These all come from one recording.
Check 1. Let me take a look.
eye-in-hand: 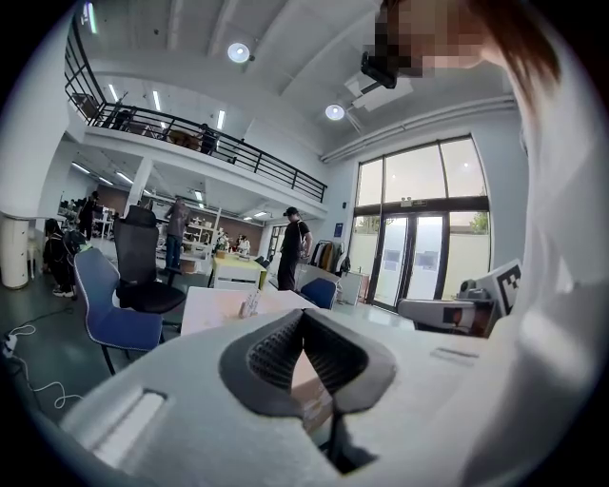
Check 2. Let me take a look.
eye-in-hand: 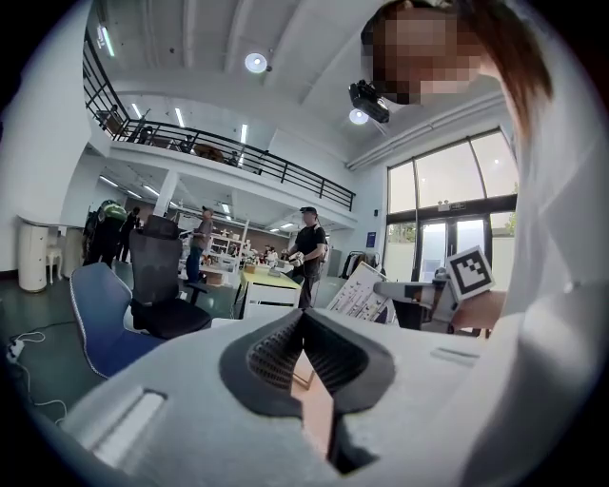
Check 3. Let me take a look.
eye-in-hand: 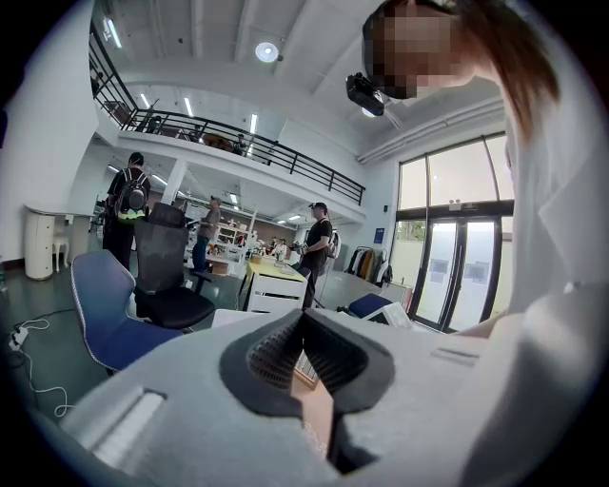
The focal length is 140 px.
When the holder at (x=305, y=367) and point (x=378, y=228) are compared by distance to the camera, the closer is the holder at (x=305, y=367).
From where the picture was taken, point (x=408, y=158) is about 11.7 feet away.
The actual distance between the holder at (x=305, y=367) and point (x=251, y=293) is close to 2.1 feet.
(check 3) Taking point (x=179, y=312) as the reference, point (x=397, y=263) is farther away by 8.8 feet.
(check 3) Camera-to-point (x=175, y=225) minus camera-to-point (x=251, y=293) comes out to 0.6 feet.
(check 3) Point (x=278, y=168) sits 12.1 feet from the camera.
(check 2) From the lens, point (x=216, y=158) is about 10.7 feet away.
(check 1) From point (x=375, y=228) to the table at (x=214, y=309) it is 13.5 feet.
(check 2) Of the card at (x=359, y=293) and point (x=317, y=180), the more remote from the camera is point (x=317, y=180).
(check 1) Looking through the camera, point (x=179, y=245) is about 8.0 feet away.
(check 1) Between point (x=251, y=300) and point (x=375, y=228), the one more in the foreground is point (x=251, y=300).
